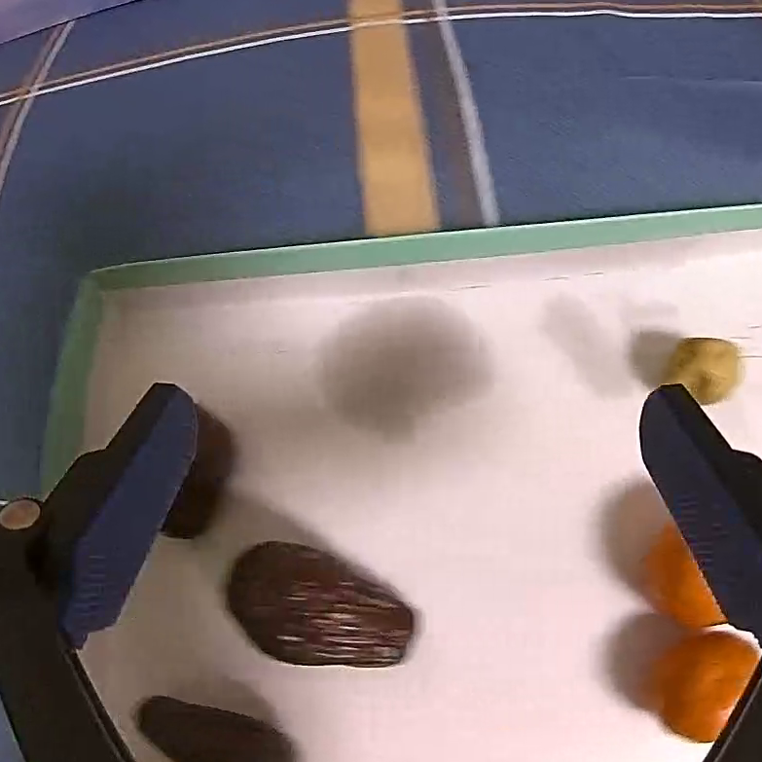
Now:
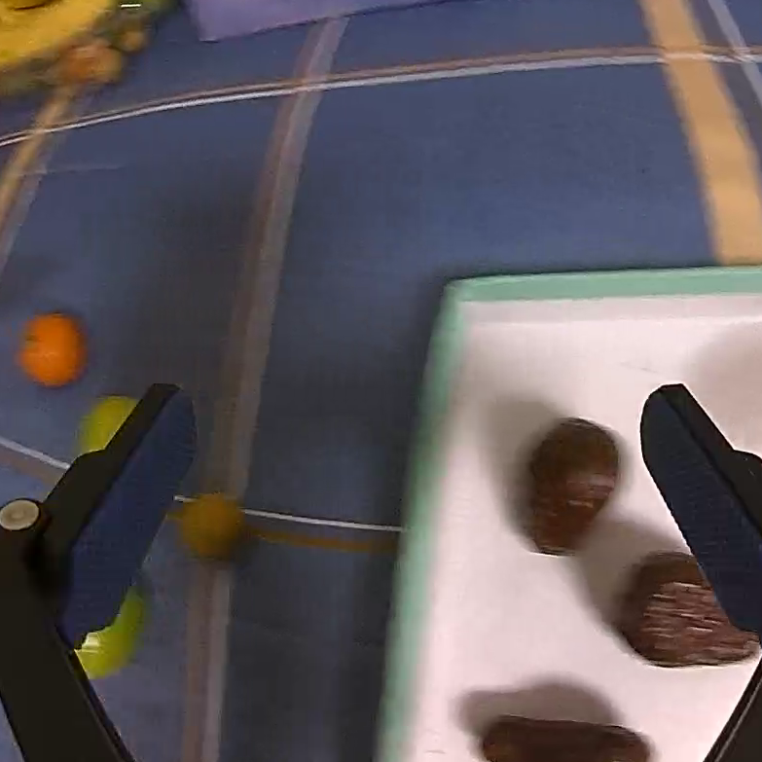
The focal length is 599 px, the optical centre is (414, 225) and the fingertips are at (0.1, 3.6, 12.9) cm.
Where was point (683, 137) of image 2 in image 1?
[352, 106]
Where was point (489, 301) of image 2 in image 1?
[119, 288]
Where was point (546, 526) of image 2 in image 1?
[175, 513]
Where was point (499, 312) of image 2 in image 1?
[132, 300]
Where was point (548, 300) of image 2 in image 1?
[180, 284]
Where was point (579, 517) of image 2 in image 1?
[201, 503]
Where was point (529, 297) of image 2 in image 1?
[161, 282]
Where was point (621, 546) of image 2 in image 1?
[231, 533]
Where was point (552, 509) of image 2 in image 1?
[180, 496]
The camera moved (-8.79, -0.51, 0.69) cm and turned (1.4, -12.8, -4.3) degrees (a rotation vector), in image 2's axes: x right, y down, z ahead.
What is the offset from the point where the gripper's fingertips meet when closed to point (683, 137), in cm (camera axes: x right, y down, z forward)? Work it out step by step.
In image 1: (352, 106)
Lens distortion: too large to triangulate
Depth ≈ 24.8 cm
Right of the camera ≈ 12.1 cm
Down from the camera ≈ -3.9 cm
From the fingertips = (right, down, depth) − fingertips = (12.1, -3.9, 24.8) − (0.1, 3.6, 12.9) = (12.0, -7.5, 11.9) cm
Between the fingers? no
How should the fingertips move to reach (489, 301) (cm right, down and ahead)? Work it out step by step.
In image 1: (119, 288)
Lens distortion: too large to triangulate
Depth ≈ 20.9 cm
Right of the camera = (x − centre x) × depth ÷ focal length = (489 − 414) × 20.9 ÷ 599 = 2.6 cm
Down from the camera = (y − centre y) × depth ÷ focal length = (301 − 225) × 20.9 ÷ 599 = 2.7 cm
From the fingertips = (right, down, depth) − fingertips = (2.6, 2.7, 20.9) − (0.1, 3.6, 12.9) = (2.5, -0.9, 8.0) cm
Between the fingers? no
